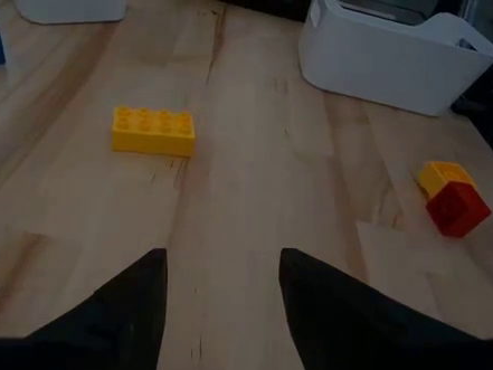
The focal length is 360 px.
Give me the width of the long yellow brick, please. 0.037 m wide.
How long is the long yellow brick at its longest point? I'd say 0.064 m.
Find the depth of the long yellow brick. Approximately 0.280 m.
